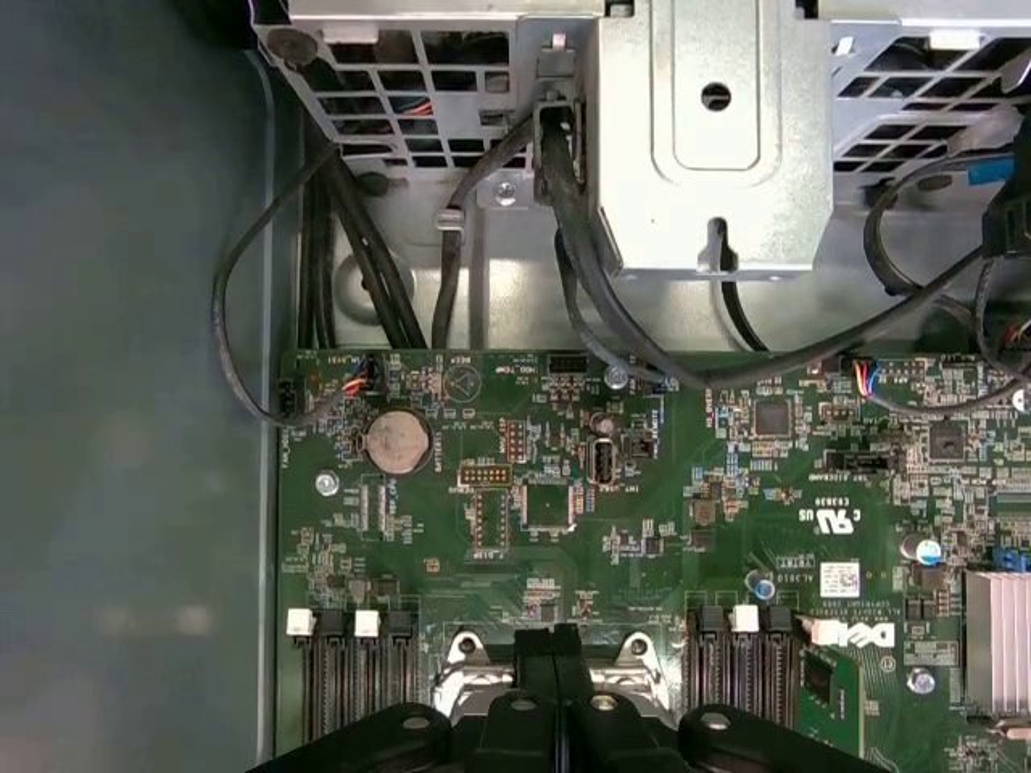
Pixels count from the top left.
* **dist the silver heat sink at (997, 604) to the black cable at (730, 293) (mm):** 128
